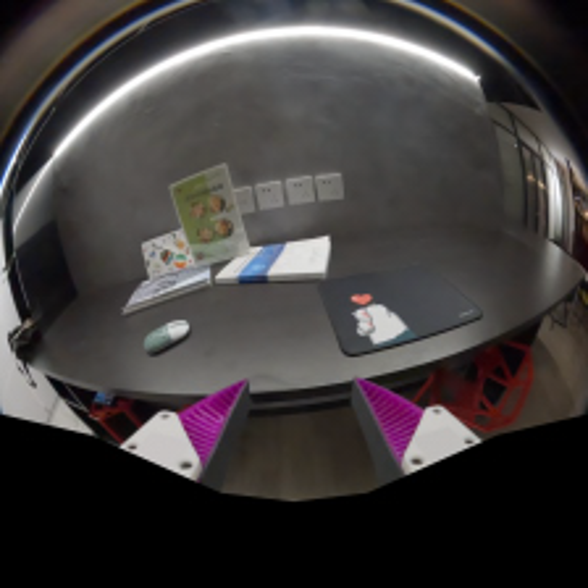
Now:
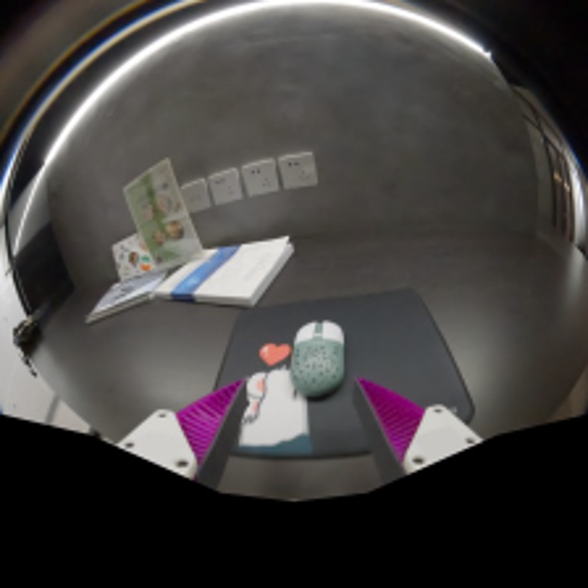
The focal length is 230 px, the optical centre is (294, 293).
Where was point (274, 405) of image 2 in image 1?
[381, 321]
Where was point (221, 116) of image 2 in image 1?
[270, 135]
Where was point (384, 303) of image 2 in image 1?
[411, 271]
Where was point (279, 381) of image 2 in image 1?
[376, 310]
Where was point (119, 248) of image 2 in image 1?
[150, 245]
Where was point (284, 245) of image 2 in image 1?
[327, 241]
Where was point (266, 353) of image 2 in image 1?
[356, 299]
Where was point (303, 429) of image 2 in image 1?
[404, 328]
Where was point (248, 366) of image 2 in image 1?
[347, 308]
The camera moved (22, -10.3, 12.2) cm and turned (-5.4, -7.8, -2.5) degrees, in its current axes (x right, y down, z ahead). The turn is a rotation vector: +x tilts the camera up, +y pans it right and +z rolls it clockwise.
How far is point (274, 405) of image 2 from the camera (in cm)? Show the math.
In image 1: (381, 321)
Lens distortion: too large to triangulate
Depth by eye ≈ 23.3 cm
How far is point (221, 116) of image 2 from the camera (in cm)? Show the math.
In image 1: (270, 135)
Lens distortion: too large to triangulate
Depth by eye ≈ 45.4 cm
